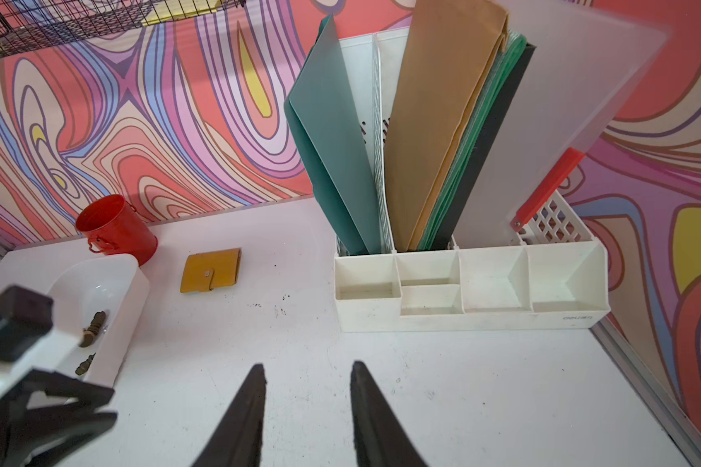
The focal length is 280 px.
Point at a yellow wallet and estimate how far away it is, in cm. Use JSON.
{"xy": [211, 269], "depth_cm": 52.1}
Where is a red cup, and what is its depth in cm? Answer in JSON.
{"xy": [117, 238], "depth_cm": 53.1}
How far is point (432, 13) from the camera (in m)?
0.34
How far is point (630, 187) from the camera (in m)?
0.35
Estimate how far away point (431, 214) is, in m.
0.35
